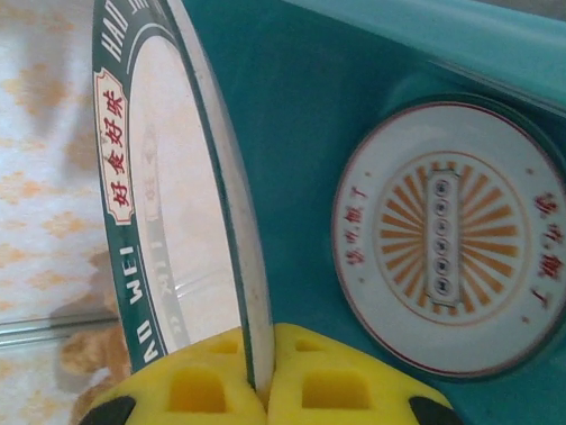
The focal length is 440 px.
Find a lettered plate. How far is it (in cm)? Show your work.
Position in the image: (459, 214)
Edges: (459, 97), (459, 377)
Span in the image = 377 - 97 = 280 px
Real span ≈ 16.9 cm
Distance from the camera = focal length · real span / span in the image = 440 · 16.9 / 280 = 26.6 cm
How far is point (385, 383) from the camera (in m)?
0.067
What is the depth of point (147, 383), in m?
0.067
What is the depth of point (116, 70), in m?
0.163
